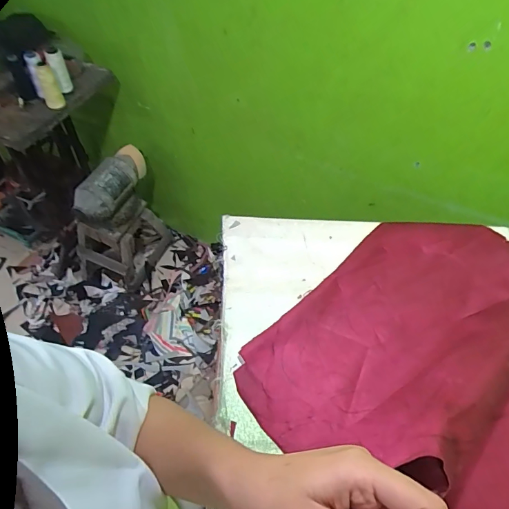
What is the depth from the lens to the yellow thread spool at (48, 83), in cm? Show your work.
Edge pixels: (39, 62), (59, 109)
Real size parallel to the image plane ≈ 12.9 cm
Size in the image = √((59 − 39)² + (109 − 62)²) = 51 px
Focal length ≈ 390 px
Distance = focal length × real size / size in the image = 390 × 12.9 / 51 = 98.6 cm
